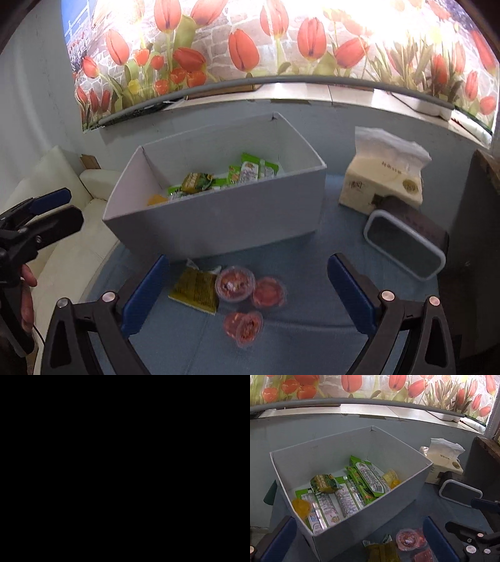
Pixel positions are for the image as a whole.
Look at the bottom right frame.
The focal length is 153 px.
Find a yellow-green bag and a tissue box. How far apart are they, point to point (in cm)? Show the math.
Yellow-green bag: at (324, 483), depth ≈ 34.3 cm
Tissue box: at (443, 459), depth ≈ 40.8 cm
Offset in the image plane ≈ 33.5 cm
Depth offset = 40.8 - 34.3 = 6.5 cm
Distance = √(offset in the image plane² + depth offset²) = √(33.5² + 6.5²) = 34.1 cm
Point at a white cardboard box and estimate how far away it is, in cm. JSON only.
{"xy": [376, 521], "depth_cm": 27.1}
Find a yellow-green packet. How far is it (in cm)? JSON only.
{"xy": [382, 557], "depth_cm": 23.9}
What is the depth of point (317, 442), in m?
0.333
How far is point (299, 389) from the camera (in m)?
0.348
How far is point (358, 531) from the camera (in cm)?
23.7
